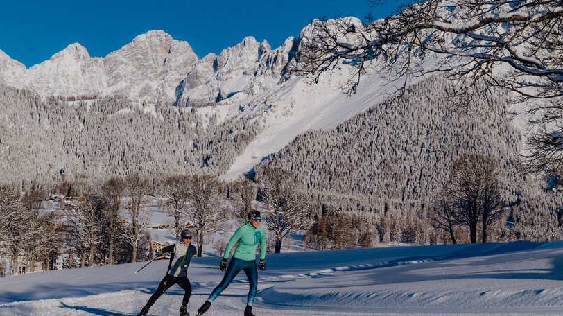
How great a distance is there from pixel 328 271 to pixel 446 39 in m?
21.7

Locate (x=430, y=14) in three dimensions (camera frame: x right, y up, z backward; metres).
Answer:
(1.91, 1.84, -5.95)

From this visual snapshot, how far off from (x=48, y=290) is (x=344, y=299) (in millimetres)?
23374

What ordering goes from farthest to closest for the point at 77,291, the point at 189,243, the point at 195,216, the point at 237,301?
the point at 195,216 > the point at 77,291 > the point at 237,301 > the point at 189,243

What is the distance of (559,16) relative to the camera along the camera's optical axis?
5.92 metres

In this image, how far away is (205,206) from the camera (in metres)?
47.0

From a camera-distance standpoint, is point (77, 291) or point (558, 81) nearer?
point (558, 81)

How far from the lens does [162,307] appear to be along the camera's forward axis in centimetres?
1148

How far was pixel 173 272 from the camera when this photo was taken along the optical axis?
9.04 meters

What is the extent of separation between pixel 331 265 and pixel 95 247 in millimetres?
36114

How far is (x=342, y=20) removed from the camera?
260 inches

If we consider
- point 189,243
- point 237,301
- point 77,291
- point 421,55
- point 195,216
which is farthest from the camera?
point 195,216

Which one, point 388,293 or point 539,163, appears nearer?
point 388,293

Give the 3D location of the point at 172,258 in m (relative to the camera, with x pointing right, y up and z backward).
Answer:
(-2.21, -2.04, -9.07)

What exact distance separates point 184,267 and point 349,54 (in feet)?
17.7

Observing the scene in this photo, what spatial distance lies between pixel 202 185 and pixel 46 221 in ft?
78.2

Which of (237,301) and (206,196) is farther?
(206,196)

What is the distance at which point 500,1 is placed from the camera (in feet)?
21.7

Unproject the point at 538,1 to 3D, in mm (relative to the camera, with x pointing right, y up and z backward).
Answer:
(3466, 2121, -6319)

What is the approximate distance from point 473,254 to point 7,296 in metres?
28.5

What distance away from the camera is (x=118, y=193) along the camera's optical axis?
4982 cm

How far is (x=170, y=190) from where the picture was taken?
4991 cm

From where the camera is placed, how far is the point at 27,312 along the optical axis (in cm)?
1025
